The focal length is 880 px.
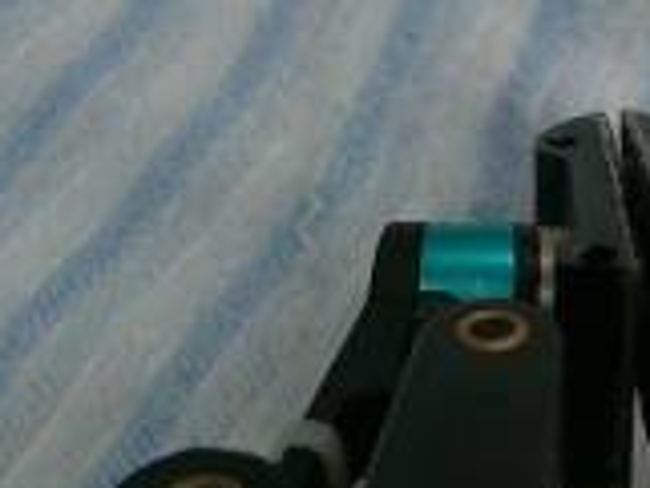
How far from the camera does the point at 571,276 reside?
0.07 m

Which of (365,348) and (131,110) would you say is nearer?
(365,348)

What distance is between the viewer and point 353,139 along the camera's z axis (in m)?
0.12

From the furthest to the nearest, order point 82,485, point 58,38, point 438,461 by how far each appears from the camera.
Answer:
point 58,38 → point 82,485 → point 438,461

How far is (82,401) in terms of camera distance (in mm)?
112

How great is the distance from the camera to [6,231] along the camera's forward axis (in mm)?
122

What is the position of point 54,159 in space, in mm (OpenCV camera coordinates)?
(-34, -12, 125)

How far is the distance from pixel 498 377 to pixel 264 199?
6.2 centimetres

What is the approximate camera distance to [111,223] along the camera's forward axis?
12.0cm

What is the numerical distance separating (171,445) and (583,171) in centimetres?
5.6

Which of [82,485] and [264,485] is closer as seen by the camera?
[264,485]

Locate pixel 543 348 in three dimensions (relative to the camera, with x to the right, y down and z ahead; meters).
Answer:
(0.016, 0.008, 0.063)

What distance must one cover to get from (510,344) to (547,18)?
0.245 ft

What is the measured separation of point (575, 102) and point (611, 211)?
0.04 meters

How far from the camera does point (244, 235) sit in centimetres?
11.7

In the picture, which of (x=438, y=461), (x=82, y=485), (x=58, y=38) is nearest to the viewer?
(x=438, y=461)

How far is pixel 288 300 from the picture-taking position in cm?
11.3

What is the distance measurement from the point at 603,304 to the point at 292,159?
0.06 metres

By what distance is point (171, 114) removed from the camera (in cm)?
12.5

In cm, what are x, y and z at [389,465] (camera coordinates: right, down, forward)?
(0.4, 1.4, 5.6)

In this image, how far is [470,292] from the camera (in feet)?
0.26

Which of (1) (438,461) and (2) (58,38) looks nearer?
(1) (438,461)

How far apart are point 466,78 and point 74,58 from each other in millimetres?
55
